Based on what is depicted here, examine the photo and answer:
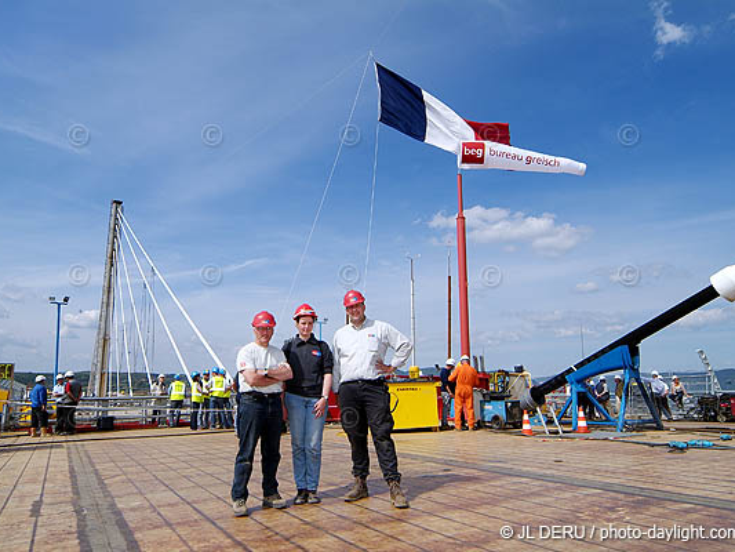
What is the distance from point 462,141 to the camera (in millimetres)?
15614

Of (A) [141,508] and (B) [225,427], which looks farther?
(B) [225,427]

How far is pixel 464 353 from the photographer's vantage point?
17397 millimetres

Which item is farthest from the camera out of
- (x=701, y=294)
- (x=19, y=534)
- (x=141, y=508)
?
(x=701, y=294)

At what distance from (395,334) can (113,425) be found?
1585 centimetres

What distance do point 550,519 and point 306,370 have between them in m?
2.38

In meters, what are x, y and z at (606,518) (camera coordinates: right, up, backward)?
(1.77, -1.80, -4.22)

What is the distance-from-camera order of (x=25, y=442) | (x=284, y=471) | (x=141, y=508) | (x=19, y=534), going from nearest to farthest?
(x=19, y=534), (x=141, y=508), (x=284, y=471), (x=25, y=442)

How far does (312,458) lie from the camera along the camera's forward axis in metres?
5.22

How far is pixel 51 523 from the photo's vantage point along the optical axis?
4580 mm

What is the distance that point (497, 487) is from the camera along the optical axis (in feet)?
18.2

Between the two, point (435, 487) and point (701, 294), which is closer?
point (435, 487)

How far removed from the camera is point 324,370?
531 centimetres

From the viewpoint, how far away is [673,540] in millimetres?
3632

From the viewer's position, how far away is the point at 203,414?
17.0 meters

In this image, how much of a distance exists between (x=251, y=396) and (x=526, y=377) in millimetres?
13309

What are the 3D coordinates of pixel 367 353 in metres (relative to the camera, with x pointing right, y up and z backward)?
(0.00, -0.73, -5.25)

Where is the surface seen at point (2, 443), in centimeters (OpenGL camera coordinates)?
(-861, -395, -1293)

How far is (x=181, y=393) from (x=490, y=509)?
53.7ft

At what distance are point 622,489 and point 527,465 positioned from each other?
72.3 inches

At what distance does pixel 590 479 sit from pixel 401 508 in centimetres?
238

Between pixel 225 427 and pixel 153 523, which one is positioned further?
pixel 225 427

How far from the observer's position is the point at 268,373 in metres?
4.92
